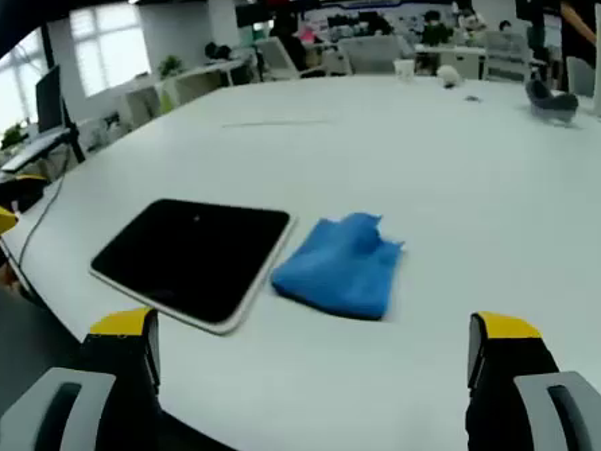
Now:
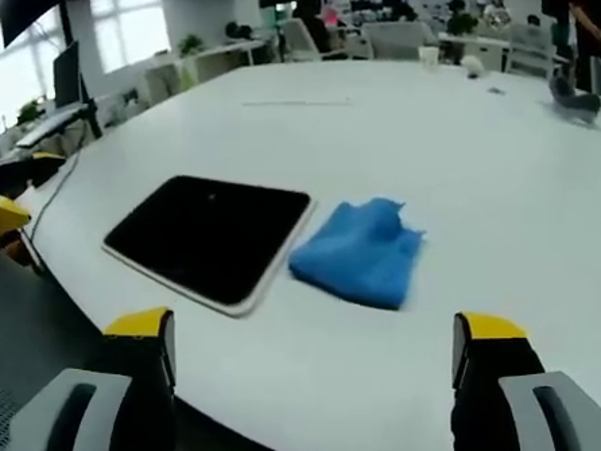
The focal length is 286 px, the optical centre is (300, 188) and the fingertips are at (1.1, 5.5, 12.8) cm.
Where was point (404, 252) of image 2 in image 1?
[384, 264]
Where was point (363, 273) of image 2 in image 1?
[344, 287]
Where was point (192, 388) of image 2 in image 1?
[179, 404]
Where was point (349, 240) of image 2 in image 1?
[329, 255]
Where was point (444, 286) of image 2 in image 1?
[428, 292]
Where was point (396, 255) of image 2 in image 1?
[376, 267]
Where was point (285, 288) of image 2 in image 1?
[268, 305]
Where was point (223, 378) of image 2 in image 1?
[210, 394]
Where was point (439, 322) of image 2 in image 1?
[428, 330]
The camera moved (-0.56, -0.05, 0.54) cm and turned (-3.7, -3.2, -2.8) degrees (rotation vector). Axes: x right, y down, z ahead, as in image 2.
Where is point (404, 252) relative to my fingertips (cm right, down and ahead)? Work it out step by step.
Match in image 1: (384, 264)
Lens distortion: small
With the camera's turn undone = (384, 264) rotated by (3.7, 3.2, 2.8) degrees = (397, 250)
Parallax in x = 397 − 404 = -7 px, too small to triangulate
Depth by eye ≈ 22.7 cm
Right of the camera ≈ 8.9 cm
Down from the camera ≈ 5.5 cm
From the fingertips = (right, down, depth) − fingertips = (8.9, 5.5, 22.7) − (1.1, 5.5, 12.8) = (7.8, 0.0, 9.9) cm
Between the fingers? no
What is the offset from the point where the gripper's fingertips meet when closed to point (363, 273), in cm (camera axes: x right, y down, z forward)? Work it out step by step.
Match in image 1: (344, 287)
Lens distortion: small
With the camera's turn undone = (344, 287) rotated by (3.7, 3.2, 2.8) degrees = (355, 270)
Parallax in x = 355 − 363 = -8 px, too small to triangulate
Depth by eye ≈ 20.3 cm
Right of the camera ≈ 4.7 cm
Down from the camera ≈ 6.4 cm
From the fingertips = (right, down, depth) − fingertips = (4.7, 6.4, 20.3) − (1.1, 5.5, 12.8) = (3.6, 0.9, 7.5) cm
Between the fingers? no
